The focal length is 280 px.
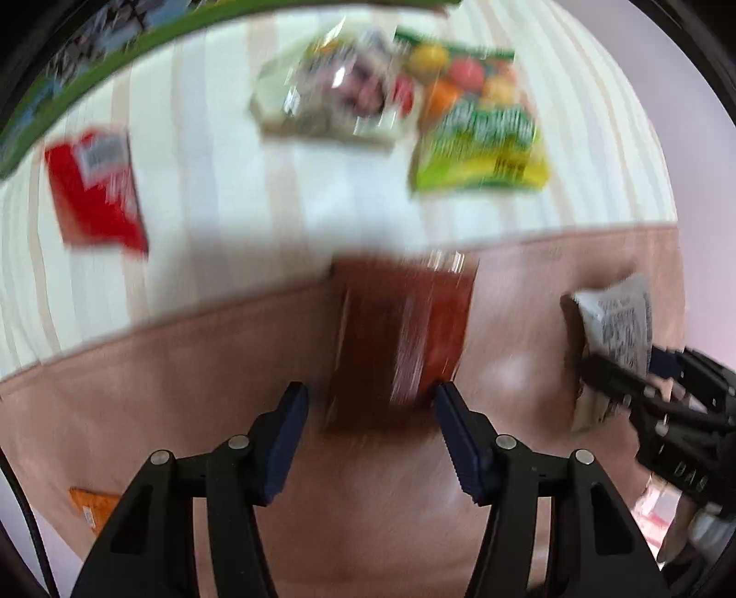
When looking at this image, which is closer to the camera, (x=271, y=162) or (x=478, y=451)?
(x=478, y=451)

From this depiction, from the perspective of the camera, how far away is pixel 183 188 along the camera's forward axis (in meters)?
0.101

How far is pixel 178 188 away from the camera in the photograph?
10.0 cm

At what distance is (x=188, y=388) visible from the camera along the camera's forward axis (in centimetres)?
10.9

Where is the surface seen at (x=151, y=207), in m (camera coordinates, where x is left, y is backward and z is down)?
(0.106, -0.098, -0.051)

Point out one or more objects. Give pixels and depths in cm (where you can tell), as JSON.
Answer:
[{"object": "green fruit-candy bag", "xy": [479, 124]}, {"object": "orange packet", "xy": [92, 506]}, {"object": "red packet", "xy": [93, 192]}, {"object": "clear mixed-snack bag", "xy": [330, 96]}, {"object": "blurred brown-red packet", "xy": [405, 335], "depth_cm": 10.5}, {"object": "striped sheet", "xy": [229, 192], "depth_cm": 10.7}]

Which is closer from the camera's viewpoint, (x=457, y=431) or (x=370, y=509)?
(x=457, y=431)

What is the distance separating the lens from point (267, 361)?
0.115 meters

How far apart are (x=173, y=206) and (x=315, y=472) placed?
0.145 m

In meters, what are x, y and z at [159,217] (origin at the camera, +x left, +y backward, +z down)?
(0.100, -0.099, -0.045)

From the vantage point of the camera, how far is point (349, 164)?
0.115 metres

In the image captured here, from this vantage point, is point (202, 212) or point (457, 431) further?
point (202, 212)

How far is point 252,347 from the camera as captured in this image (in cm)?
11.3

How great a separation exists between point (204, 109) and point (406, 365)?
16.2 cm

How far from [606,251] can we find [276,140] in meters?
0.213

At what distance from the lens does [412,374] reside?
109 millimetres

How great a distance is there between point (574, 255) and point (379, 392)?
0.460ft

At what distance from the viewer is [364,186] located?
117 millimetres
